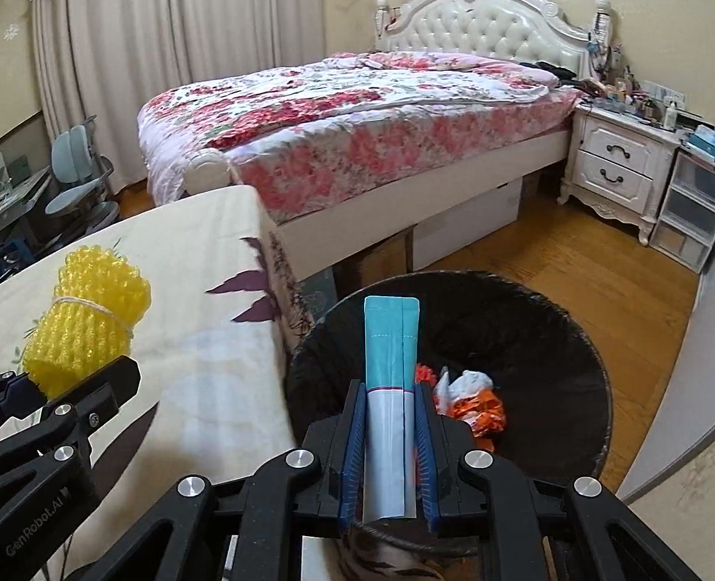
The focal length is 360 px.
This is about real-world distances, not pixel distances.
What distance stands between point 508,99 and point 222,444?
129.6 cm

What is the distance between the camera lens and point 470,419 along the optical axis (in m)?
0.296

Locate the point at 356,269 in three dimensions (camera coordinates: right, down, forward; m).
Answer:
(-0.002, -0.061, 1.035)

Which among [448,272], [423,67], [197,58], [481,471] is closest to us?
[481,471]

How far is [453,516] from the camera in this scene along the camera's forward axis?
0.060m

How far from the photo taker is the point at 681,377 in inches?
24.81

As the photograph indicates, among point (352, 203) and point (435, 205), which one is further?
point (435, 205)

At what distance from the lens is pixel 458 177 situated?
1.061 m

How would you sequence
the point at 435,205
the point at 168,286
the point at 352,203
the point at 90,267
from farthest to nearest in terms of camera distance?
the point at 435,205, the point at 352,203, the point at 168,286, the point at 90,267

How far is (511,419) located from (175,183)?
704mm

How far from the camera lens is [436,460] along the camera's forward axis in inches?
3.01

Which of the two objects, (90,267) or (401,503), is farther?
(90,267)

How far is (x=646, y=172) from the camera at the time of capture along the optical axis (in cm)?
111.5

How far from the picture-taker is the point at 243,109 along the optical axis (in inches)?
31.77

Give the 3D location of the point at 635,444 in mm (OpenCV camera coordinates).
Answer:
(706, 394, 637)

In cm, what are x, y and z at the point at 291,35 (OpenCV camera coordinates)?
(-63.1, -223.4, 249.4)

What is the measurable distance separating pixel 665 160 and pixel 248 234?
1.645 m

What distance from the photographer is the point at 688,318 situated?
90.3cm

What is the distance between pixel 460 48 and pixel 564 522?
2.561 meters

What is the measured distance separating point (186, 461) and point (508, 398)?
307mm

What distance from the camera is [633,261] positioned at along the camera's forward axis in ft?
3.924

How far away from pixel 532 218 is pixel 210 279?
5.130 ft

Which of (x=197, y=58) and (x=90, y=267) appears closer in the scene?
(x=90, y=267)
